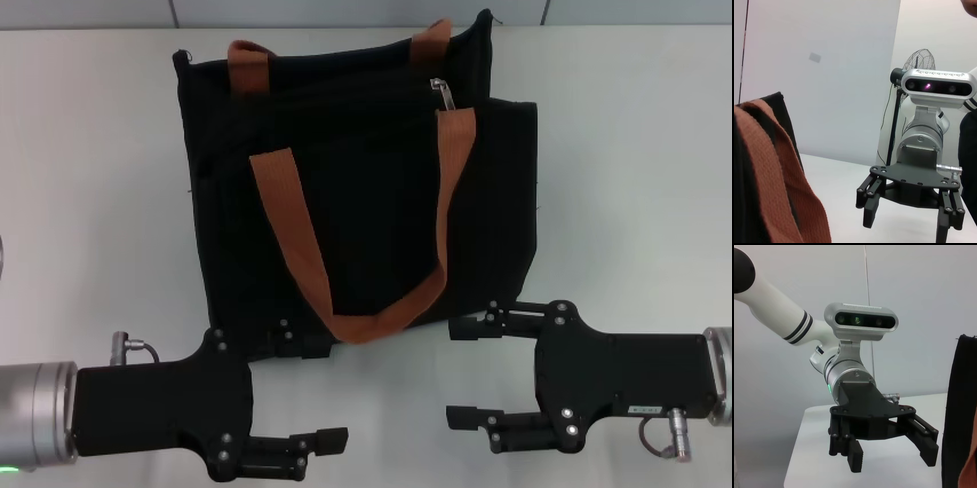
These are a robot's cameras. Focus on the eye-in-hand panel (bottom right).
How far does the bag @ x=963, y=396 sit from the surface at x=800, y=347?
~595 mm
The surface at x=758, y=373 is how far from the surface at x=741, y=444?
~203 mm
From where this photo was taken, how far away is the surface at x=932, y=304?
~838 mm
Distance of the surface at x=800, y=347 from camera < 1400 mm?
yes
